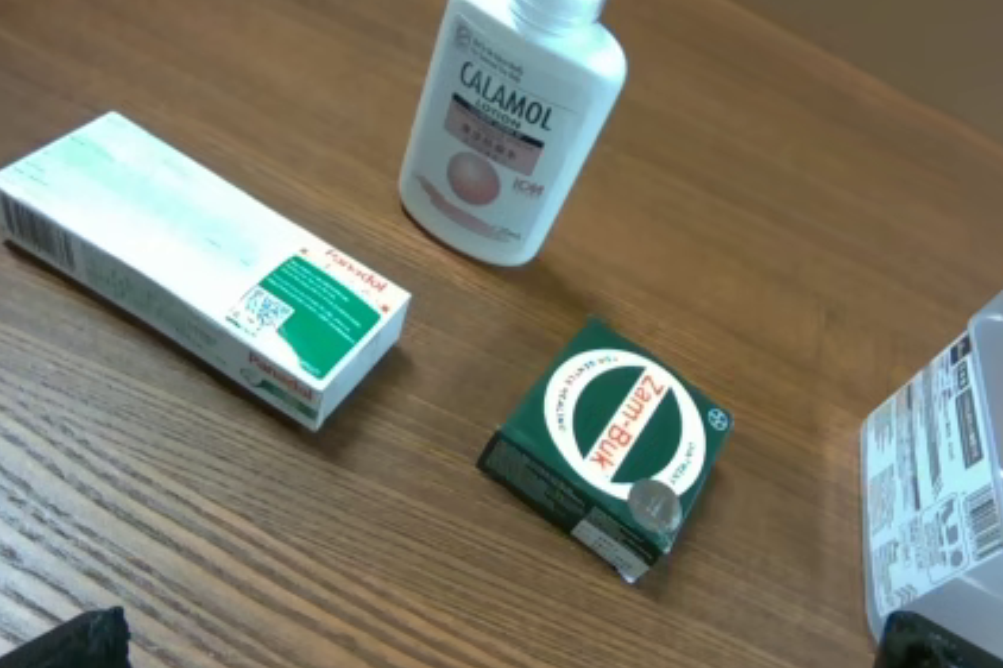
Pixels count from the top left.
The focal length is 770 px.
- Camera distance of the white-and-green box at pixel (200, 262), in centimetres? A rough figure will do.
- That's 23 centimetres.
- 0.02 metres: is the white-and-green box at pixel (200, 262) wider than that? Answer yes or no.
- Yes
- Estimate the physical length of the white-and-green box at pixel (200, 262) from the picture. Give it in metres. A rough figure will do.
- Somewhere around 0.12 metres.
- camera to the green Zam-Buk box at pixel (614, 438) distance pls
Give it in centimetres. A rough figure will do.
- About 24 centimetres from the camera.
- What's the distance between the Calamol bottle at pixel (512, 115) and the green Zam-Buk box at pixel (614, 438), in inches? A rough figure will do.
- The distance is about 4 inches.
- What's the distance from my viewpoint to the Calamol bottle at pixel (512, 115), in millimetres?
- It's about 254 millimetres away.
